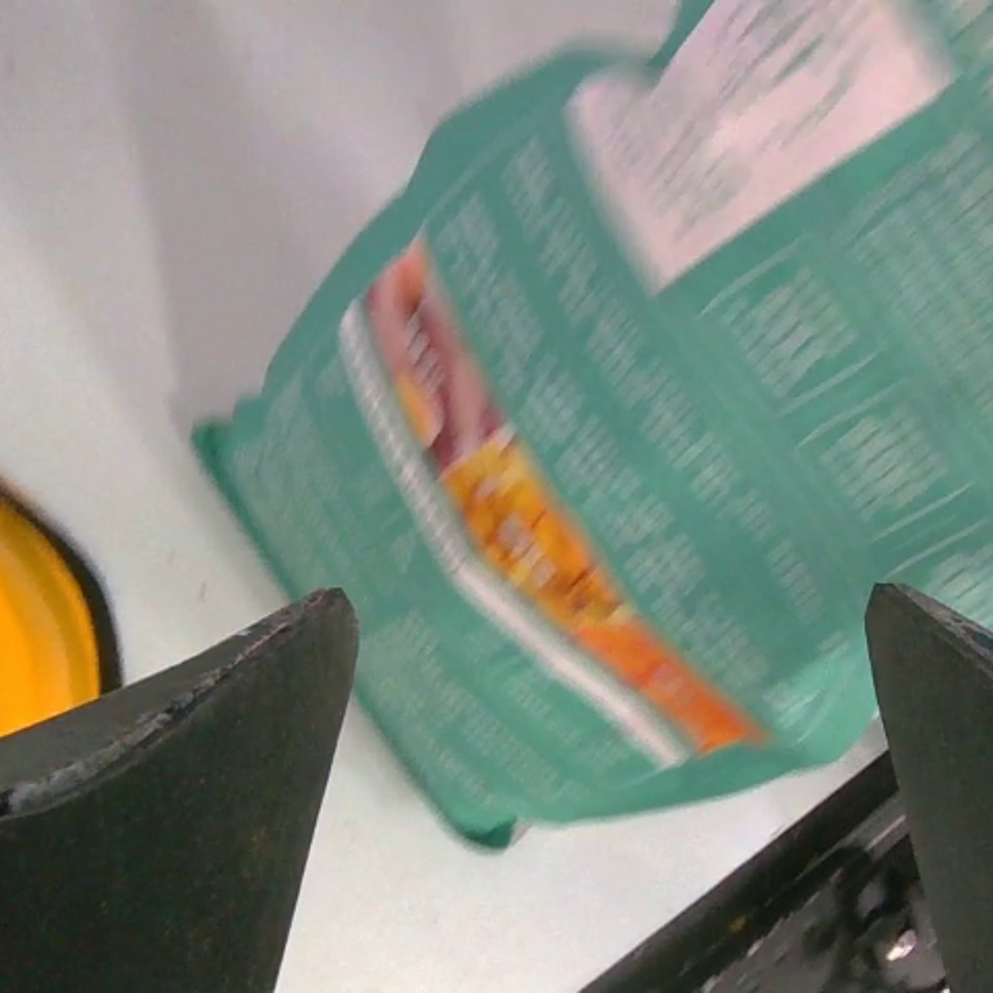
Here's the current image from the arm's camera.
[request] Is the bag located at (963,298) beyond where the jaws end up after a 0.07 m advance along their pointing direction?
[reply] no
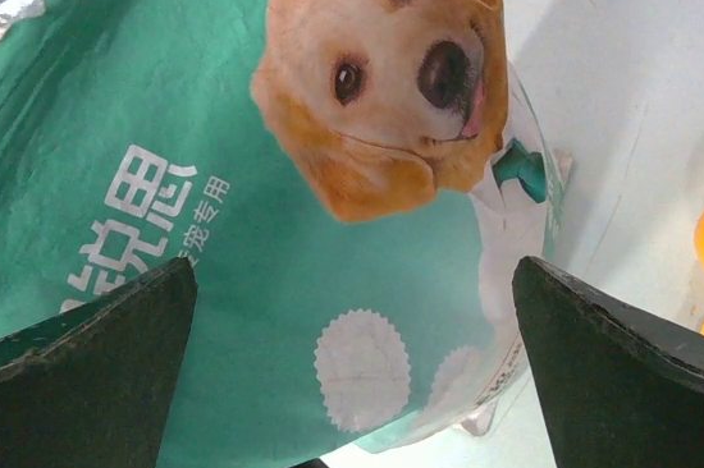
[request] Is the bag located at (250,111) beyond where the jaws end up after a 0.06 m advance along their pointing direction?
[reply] no
